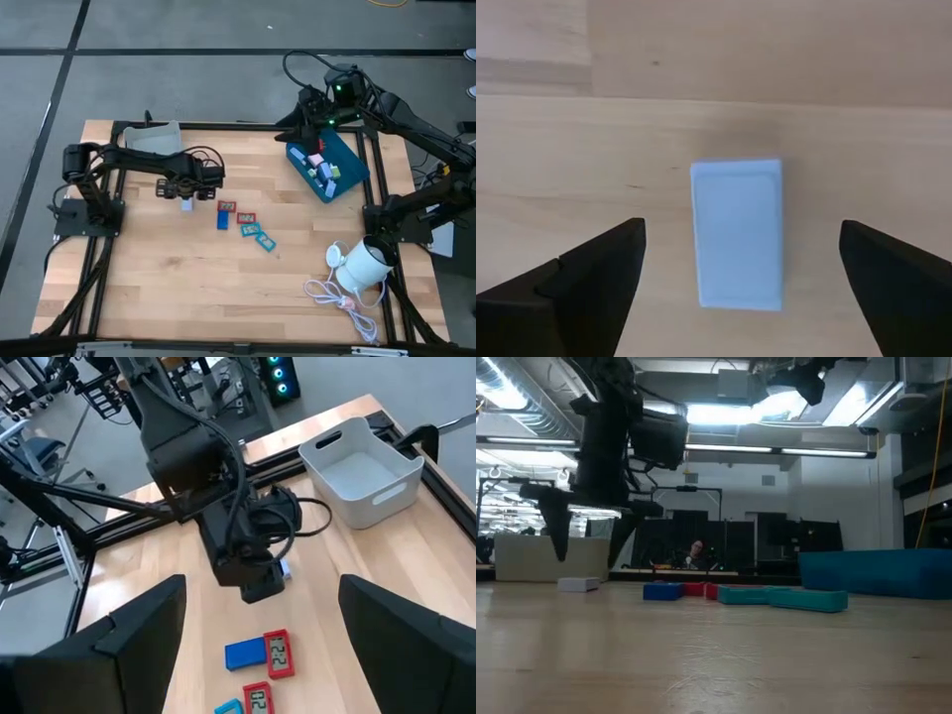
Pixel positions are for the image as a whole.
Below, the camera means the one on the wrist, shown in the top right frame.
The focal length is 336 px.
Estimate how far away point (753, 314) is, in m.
0.16
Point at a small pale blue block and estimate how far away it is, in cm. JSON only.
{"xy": [738, 233], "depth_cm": 13.5}
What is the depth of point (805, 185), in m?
0.14
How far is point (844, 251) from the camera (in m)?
0.10
